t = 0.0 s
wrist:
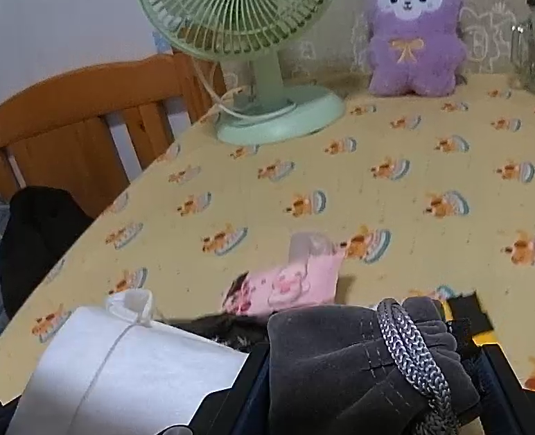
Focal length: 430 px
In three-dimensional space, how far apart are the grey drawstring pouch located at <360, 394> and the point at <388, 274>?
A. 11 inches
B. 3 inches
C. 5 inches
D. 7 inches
D
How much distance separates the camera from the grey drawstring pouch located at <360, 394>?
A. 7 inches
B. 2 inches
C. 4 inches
C
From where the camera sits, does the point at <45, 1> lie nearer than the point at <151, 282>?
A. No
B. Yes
A
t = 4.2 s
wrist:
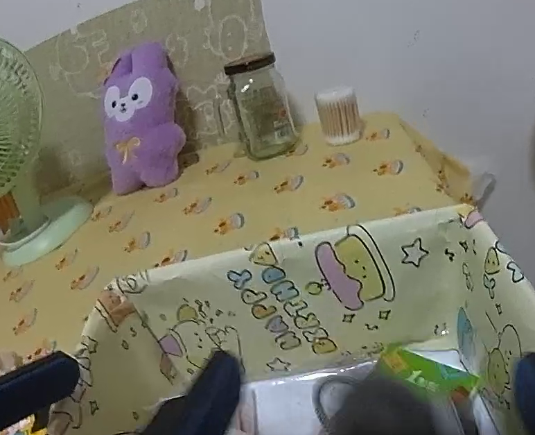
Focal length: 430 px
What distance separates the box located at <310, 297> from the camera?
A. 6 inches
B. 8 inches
B
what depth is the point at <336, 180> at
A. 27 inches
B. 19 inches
B
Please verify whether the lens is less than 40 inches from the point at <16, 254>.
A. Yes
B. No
A
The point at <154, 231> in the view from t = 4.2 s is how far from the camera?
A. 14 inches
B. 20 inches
B
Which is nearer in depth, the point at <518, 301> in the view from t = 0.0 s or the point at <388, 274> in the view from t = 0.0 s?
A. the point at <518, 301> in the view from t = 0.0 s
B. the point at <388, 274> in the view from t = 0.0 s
A
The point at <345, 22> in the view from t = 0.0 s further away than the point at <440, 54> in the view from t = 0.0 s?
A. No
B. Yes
B
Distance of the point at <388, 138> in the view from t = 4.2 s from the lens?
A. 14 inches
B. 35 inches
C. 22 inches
C
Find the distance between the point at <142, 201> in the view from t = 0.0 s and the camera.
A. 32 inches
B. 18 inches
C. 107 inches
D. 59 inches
B
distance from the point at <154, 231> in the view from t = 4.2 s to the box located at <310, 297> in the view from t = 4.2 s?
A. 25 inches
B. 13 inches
B
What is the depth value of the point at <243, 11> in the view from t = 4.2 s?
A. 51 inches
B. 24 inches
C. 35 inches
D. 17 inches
B
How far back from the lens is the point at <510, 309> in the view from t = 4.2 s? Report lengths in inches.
5 inches
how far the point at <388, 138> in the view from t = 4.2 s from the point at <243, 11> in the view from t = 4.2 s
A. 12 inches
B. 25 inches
A
